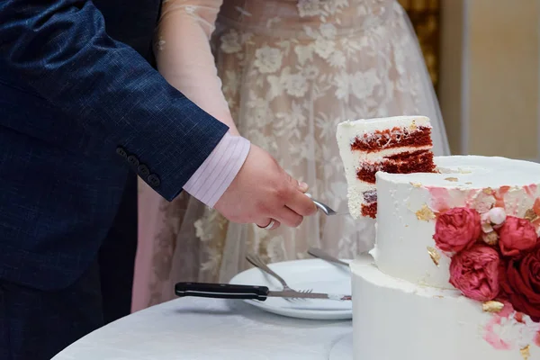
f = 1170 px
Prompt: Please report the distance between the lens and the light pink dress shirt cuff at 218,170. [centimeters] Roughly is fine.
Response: 134 cm

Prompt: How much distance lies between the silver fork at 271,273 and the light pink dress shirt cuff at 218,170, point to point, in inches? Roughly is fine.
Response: 8 in

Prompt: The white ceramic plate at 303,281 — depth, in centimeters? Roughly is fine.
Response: 150 cm

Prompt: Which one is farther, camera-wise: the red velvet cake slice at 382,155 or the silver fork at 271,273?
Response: the silver fork

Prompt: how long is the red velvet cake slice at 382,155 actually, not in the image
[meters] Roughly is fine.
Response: 0.11 m

